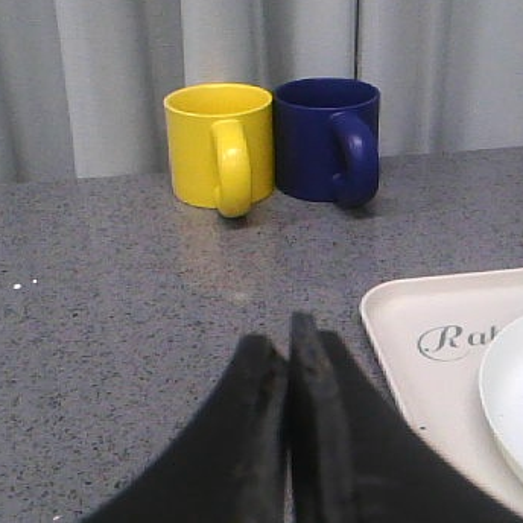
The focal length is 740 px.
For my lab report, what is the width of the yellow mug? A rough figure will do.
about 83mm
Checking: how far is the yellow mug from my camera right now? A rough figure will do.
about 566mm
